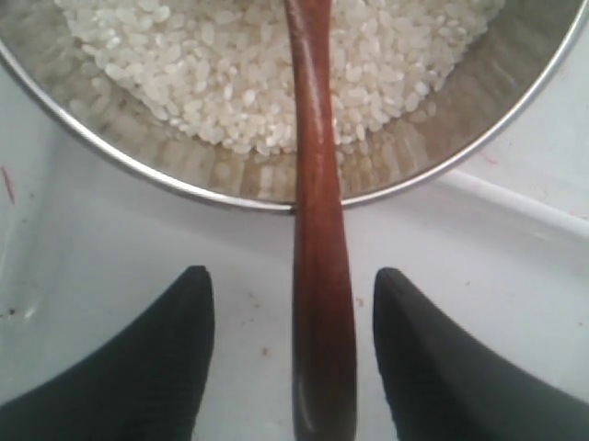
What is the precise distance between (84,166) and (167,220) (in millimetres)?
34

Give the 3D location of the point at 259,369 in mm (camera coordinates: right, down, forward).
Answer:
(-14, 71, 189)

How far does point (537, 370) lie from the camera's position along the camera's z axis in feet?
0.705

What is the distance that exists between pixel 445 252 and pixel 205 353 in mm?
132

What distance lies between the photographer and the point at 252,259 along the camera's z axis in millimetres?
177

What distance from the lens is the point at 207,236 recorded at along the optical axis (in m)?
0.173

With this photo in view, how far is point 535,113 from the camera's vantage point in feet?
0.591

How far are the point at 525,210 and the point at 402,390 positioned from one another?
0.475 feet

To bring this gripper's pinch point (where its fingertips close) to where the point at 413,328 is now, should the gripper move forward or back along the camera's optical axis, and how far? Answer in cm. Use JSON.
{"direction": "back", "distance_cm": 3.3}

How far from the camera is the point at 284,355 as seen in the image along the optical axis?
0.617ft

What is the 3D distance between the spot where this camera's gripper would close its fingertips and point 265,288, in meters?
0.062

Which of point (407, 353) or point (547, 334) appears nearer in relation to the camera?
point (407, 353)

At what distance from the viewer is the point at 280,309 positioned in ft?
0.604

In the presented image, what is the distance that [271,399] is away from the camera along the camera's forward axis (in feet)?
0.633

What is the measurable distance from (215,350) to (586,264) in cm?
18.1

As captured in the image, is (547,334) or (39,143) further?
(547,334)

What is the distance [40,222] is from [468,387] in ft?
0.494

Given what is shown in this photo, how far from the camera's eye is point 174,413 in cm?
6.6

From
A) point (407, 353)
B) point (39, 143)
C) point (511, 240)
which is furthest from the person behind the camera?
point (511, 240)

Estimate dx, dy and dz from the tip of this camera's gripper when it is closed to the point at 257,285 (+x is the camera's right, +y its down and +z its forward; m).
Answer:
(-0.014, 0.002, 0.060)

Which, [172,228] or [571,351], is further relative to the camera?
[571,351]

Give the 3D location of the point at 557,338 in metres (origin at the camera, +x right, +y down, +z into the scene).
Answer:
(0.122, 0.064, 0.212)

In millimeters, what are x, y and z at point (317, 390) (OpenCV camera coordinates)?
(5, 42, 100)

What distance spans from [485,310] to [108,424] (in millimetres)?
176

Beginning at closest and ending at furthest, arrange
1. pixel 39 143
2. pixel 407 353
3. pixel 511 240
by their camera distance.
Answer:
1. pixel 407 353
2. pixel 39 143
3. pixel 511 240

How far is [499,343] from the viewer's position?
0.675ft

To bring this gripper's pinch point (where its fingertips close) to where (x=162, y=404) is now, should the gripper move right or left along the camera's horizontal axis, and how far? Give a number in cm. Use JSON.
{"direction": "left", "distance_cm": 1.9}
